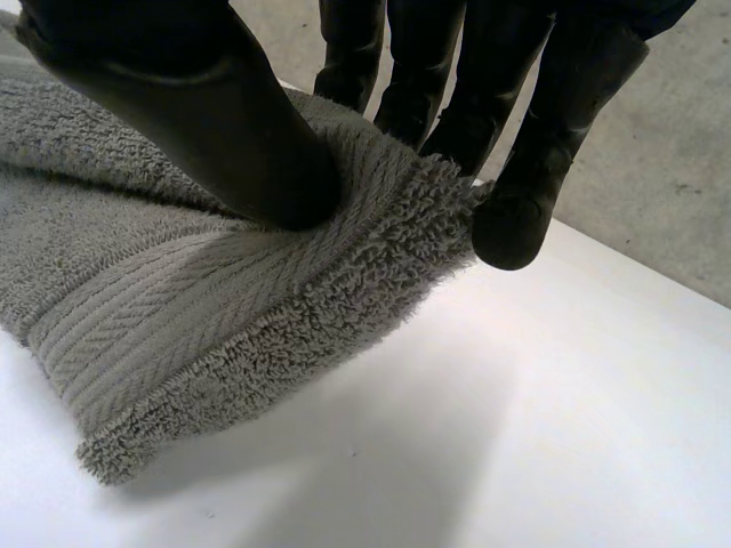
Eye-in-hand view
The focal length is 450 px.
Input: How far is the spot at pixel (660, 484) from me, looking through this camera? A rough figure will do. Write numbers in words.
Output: Twenty-six centimetres.
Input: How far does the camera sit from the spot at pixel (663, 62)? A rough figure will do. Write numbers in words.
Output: Fifty-three centimetres.
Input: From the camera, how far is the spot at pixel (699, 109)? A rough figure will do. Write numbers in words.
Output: Fifty-three centimetres.
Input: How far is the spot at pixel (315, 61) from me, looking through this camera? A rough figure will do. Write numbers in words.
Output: Seventy-seven centimetres.
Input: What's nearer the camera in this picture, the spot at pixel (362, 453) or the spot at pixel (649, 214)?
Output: The spot at pixel (362, 453).
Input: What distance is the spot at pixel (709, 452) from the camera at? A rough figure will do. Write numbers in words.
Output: Twenty-nine centimetres.
